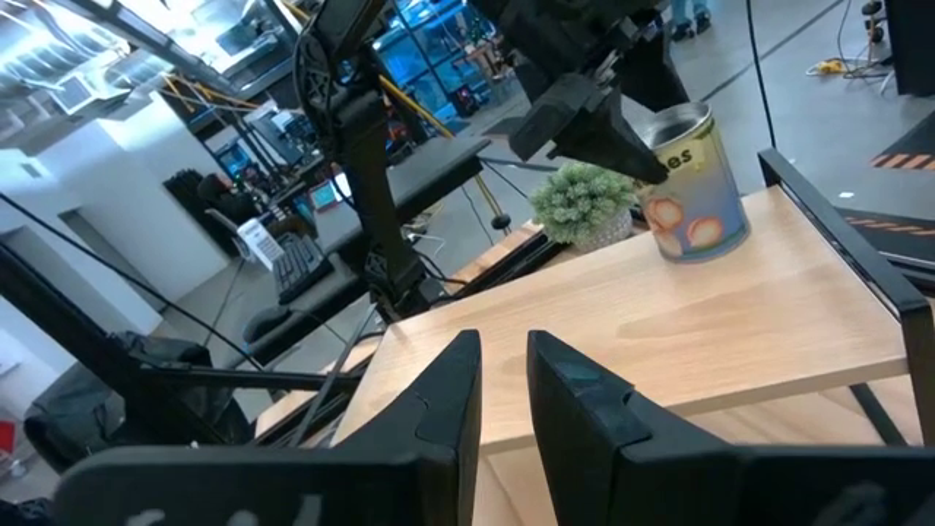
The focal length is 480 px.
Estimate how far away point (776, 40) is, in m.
3.262
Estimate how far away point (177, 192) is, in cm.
484.9
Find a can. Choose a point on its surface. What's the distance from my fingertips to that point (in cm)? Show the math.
Where the fingertips would meet: pixel (510, 346), depth ≈ 10.9 cm
Can: pixel (687, 184), depth ≈ 32.1 cm
Forward = object depth - fingertip depth = 32.1 - 10.9 = 21.2 cm
Right of the fingertips ≈ 14.1 cm
Down from the fingertips ≈ -7.4 cm
Total distance = sqrt(forward^2 + right^2 + down^2) = sqrt(21.2^2 + 14.1^2 + (-7.4)^2) = 26.5 cm
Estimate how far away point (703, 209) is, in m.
0.328
